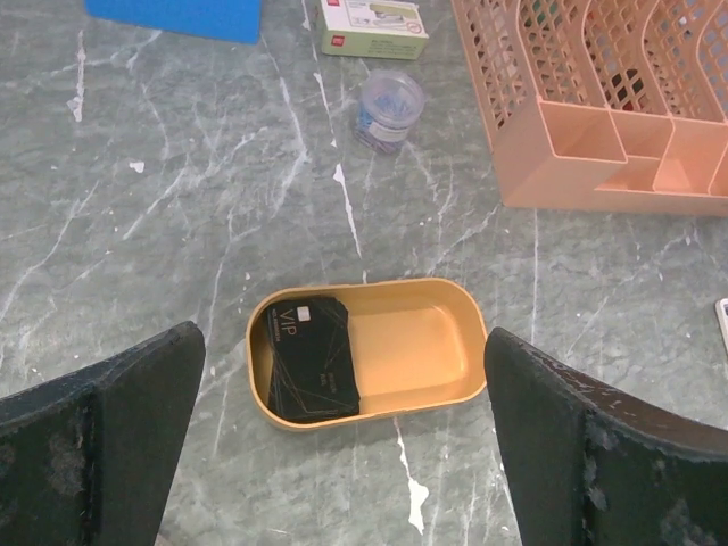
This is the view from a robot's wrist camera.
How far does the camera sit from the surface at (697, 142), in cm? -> 54.3 cm
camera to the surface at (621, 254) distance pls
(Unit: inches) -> 20.9 in
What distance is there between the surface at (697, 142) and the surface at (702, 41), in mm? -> 206 mm
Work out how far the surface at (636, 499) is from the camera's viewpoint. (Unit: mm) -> 67 mm
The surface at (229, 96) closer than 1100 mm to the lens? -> Yes
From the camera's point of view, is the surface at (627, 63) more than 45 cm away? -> Yes
